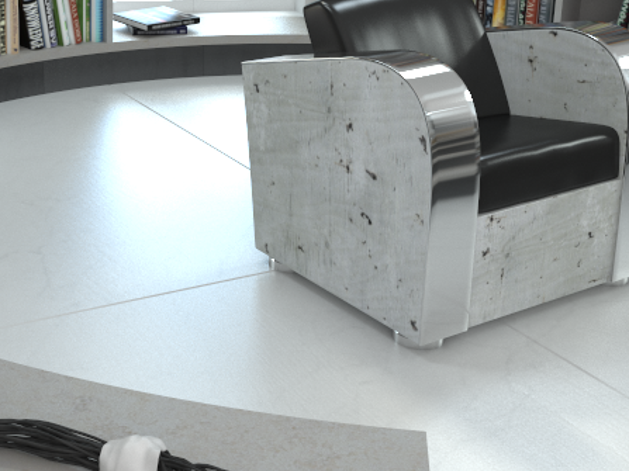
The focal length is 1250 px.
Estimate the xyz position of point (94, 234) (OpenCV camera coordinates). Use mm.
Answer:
(-617, -2, 3503)

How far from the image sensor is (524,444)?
264 cm

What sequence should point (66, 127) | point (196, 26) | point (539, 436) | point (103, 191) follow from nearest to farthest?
point (539, 436), point (103, 191), point (66, 127), point (196, 26)

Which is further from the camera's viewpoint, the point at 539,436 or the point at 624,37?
the point at 624,37

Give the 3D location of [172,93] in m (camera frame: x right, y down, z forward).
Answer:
(-0.56, -0.55, 4.84)

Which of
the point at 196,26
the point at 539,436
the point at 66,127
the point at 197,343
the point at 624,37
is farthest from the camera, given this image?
the point at 196,26

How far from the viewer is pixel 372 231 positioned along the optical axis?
2.98 meters

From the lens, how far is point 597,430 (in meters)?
2.71

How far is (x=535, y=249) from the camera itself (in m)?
3.09

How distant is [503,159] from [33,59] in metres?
2.33

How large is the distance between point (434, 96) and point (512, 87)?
723mm

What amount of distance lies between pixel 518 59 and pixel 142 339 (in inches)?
50.3

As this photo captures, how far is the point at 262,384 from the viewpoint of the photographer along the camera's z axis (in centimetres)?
279

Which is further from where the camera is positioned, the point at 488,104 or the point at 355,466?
the point at 488,104

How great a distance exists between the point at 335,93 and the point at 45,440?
1.61m

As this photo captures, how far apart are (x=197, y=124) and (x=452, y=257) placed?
5.95 ft

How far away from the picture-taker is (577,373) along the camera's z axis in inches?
115

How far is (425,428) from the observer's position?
267 cm

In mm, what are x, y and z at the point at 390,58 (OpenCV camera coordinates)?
(175, -406, 2862)

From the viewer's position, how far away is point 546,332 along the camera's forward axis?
311cm

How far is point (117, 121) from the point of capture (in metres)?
4.47

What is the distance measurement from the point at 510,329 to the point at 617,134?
1.85 feet

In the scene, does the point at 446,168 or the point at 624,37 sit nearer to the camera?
the point at 446,168
